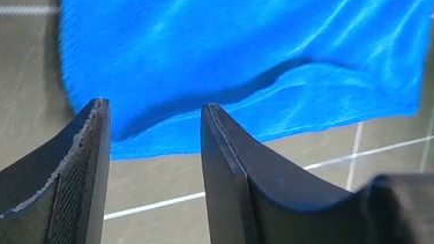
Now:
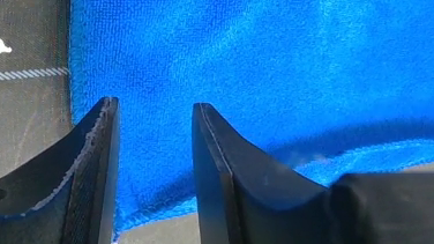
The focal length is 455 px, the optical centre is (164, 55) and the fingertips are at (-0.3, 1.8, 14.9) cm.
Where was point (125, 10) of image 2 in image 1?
out of view
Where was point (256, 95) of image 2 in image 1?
[206, 43]
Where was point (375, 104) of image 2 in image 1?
[293, 56]
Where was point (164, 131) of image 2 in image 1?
[133, 68]
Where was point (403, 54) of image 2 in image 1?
[315, 20]
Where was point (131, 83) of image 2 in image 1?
[109, 22]
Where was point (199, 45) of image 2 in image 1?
out of view
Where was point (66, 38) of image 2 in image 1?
out of view
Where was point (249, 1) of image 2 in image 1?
out of view
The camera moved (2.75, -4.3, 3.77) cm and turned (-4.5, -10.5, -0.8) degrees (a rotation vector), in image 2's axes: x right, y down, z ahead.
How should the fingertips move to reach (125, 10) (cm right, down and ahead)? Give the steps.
Same point in image 1: out of view, so can't triangulate
Depth ≈ 16.6 cm
Right of the camera = (x − centre x) × depth ÷ focal length = (125 − 164) × 16.6 ÷ 455 = -1.4 cm
Down from the camera = (y − centre y) × depth ÷ focal length = (10 − 55) × 16.6 ÷ 455 = -1.6 cm
Offset = (right, down, depth) − fingertips = (-1.4, -1.6, 16.6) − (-0.3, 1.8, 14.9) = (-1.1, -3.4, 1.7) cm
Between the fingers? no
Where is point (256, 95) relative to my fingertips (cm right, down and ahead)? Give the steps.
Same point in image 1: (206, 43)
Lens distortion: small
Corrected for the turn = (206, 43) rotated by (4.5, 10.5, 0.8) degrees = (293, 7)
Parallax in y = 7 − 95 = -88 px
Pixels from centre = 7 − 55 = -48 px
Depth = (focal length × move down − pixels from centre × move ahead) ÷ parallax = (455 × (-4.3) − (-48) × 3.77) ÷ (-88) = (-1956.5 − (-180.96)) ÷ (-88) = -1775.54 ÷ (-88) = 20.2 cm
Right of the camera = (x − centre x) × depth ÷ focal length = (256 − 164) × 20.2 ÷ 455 = 4.1 cm
Down from the camera = (y − centre y) × depth ÷ focal length = (95 − 55) × 20.2 ÷ 455 = 1.8 cm
Offset = (right, down, depth) − fingertips = (4.1, 1.8, 20.2) − (-0.3, 1.8, 14.9) = (4.4, 0.0, 5.3) cm
Between the fingers? no
